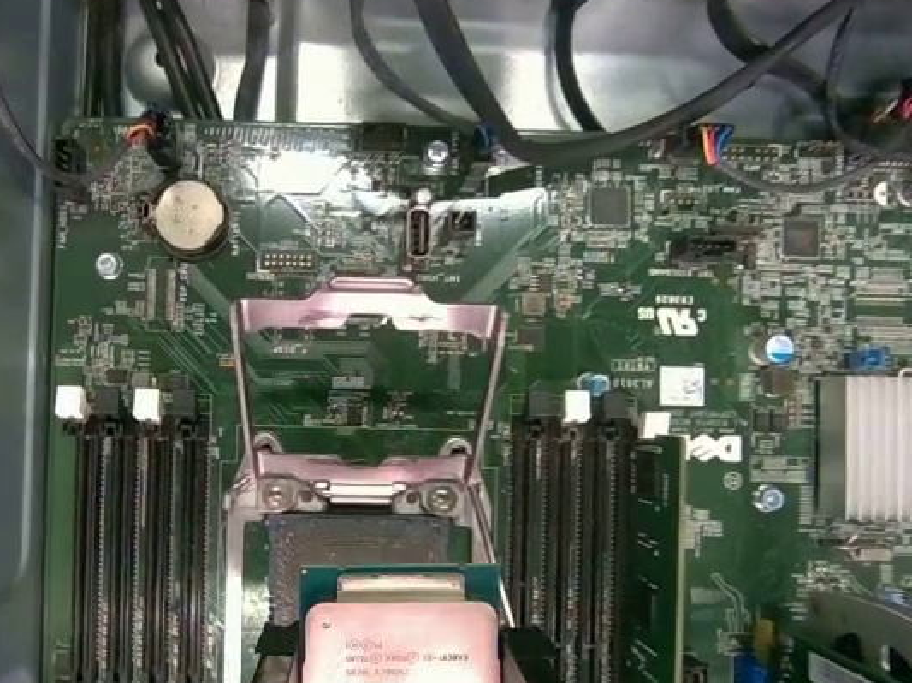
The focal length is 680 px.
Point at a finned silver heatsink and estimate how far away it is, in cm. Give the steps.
Location: (864, 423)
Endpoints: (864, 377), (864, 521)
Apparent size = 521 − 377 = 144 px
Actual size ≈ 4.1 cm
Depth = focal length × actual size ÷ apparent size = 680 × 4.1 ÷ 144 = 19.4 cm
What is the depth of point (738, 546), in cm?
20.1
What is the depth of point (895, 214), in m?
0.205
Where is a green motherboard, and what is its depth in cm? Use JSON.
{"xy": [663, 290], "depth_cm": 20.3}
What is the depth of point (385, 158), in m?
0.202
